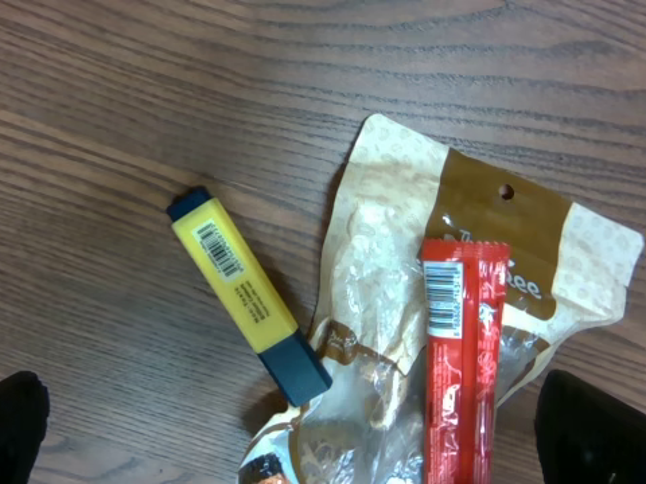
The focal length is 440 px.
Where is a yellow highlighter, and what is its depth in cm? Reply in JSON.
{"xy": [205, 229], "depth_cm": 20.3}
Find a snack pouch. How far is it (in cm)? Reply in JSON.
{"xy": [420, 192], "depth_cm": 20.2}
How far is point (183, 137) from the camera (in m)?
0.210
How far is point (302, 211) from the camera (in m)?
0.218
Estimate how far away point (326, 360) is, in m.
0.217
